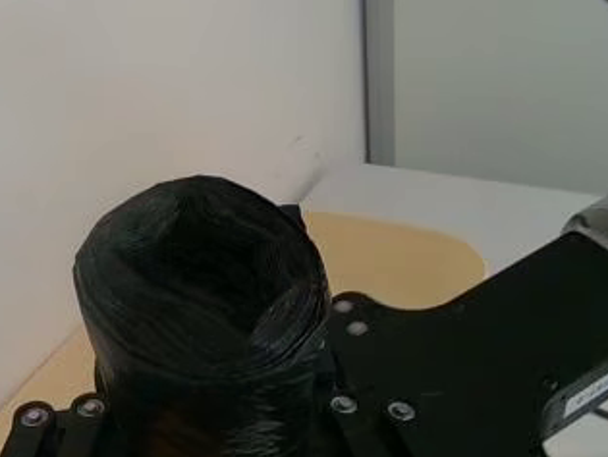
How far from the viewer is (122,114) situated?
58.1cm

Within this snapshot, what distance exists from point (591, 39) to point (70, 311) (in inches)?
29.62

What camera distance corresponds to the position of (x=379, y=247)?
0.668 meters

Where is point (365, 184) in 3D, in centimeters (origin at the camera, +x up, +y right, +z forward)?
(5.3, 7.2, 95.9)

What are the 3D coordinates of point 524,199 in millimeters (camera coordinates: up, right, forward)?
(32, 249, 924)

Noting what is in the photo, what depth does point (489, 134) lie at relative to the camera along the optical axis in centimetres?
109.0

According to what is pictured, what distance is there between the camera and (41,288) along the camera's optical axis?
510 mm

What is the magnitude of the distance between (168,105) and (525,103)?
582 mm

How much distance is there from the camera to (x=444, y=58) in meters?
1.070

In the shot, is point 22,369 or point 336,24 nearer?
point 22,369

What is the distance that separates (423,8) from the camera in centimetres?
105.3

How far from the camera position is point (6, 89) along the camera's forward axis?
0.462 m

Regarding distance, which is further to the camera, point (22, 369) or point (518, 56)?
point (518, 56)

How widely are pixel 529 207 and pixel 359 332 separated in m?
0.736

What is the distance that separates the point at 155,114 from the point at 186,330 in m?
0.506

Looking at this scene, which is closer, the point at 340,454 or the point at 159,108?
the point at 340,454

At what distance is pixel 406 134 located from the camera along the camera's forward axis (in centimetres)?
112.7

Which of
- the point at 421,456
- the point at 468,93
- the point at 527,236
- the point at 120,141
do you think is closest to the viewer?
the point at 421,456

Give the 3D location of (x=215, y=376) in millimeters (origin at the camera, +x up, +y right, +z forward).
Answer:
(-28, -17, 140)

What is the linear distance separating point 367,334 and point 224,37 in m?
0.554

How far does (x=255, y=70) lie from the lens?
2.602ft

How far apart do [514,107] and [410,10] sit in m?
0.188

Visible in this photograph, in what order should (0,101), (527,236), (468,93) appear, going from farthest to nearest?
(468,93), (527,236), (0,101)
